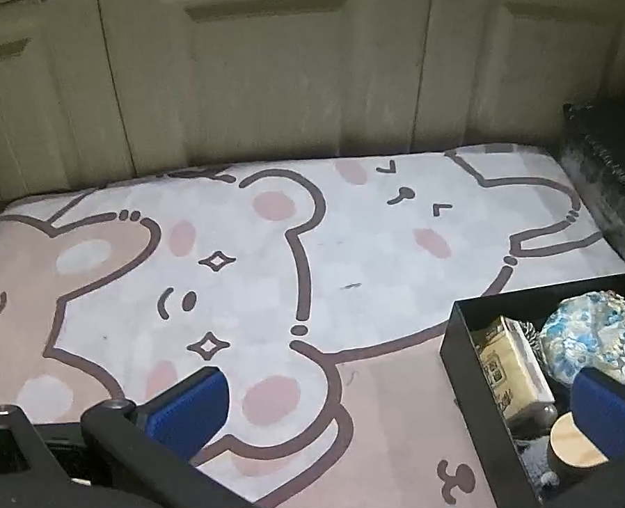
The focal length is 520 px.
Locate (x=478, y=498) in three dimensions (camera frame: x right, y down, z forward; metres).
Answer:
(0.118, 0.184, 0.343)

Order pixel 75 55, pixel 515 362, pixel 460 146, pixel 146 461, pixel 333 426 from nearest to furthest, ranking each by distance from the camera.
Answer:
pixel 146 461, pixel 515 362, pixel 333 426, pixel 75 55, pixel 460 146

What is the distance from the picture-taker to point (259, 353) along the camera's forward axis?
0.444 metres

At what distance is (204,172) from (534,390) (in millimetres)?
447

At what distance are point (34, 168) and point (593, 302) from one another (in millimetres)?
643

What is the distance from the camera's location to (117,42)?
50.1cm

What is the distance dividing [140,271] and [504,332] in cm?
35.5

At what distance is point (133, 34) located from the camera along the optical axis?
0.499 m

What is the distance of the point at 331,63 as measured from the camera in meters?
0.557

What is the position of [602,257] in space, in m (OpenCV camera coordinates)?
(0.320, 0.005, 0.514)

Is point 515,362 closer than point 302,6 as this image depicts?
Yes

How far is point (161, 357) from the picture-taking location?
44.3cm

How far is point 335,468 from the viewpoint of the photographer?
1.211 feet

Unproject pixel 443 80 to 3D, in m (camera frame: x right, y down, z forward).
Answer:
(0.153, -0.210, 0.587)

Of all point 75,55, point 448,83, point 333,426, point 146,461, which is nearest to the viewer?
point 146,461

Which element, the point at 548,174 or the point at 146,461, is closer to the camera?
the point at 146,461

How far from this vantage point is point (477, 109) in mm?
620

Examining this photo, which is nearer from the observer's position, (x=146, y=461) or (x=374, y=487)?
(x=146, y=461)

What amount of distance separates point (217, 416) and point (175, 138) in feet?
1.701

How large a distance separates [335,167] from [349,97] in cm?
8.5

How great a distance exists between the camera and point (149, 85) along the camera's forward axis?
54.6 centimetres

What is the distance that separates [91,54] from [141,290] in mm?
262

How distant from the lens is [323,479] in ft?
1.189
